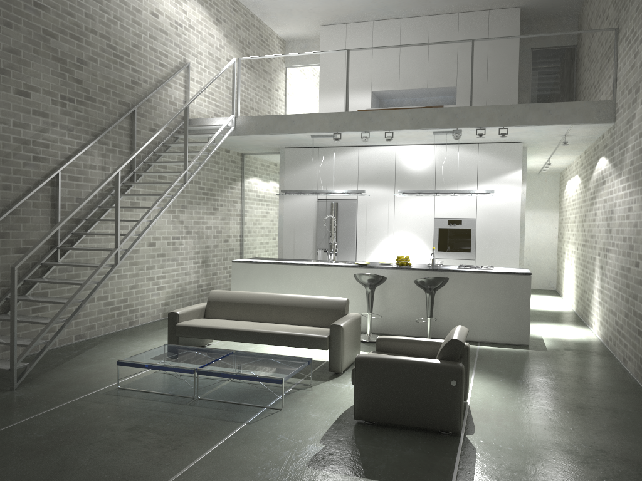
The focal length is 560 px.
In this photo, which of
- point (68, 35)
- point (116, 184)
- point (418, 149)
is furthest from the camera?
point (418, 149)

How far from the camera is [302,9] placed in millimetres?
11487

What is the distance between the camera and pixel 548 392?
5331 mm

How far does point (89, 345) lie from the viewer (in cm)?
693

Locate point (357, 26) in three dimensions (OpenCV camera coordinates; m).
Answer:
(0.80, -4.67, 12.12)

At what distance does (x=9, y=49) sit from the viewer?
6.00 metres

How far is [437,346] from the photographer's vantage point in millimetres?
4957

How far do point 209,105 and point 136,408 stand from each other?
21.9 feet

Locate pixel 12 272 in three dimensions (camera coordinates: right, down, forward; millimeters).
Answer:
(-2792, 292, 5037)

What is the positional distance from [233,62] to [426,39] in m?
4.69

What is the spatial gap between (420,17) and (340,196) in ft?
15.0

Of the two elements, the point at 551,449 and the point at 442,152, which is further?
the point at 442,152

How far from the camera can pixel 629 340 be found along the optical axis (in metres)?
6.24

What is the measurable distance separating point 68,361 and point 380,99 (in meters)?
9.12

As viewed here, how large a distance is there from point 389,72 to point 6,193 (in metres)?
8.27

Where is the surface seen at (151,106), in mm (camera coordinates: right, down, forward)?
(-2572, -2030, 8433)

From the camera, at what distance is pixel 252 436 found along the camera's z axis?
4084mm

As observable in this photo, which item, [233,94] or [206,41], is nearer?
[233,94]

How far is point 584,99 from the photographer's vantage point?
1033 cm

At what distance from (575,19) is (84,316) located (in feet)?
35.8

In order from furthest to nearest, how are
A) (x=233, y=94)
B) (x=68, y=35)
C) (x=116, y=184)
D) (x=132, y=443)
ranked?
(x=233, y=94)
(x=68, y=35)
(x=116, y=184)
(x=132, y=443)

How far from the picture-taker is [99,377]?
551 centimetres
